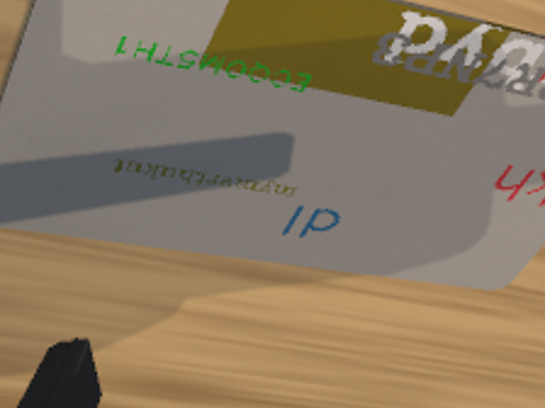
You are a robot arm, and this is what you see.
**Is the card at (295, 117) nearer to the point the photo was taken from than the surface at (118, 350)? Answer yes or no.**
yes

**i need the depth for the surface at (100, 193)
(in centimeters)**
16.9 centimeters

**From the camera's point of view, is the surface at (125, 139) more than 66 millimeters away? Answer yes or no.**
yes

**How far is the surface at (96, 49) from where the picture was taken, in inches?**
5.8 inches

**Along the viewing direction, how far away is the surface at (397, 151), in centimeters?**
16.8 centimeters

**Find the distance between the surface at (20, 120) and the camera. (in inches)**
6.2 inches

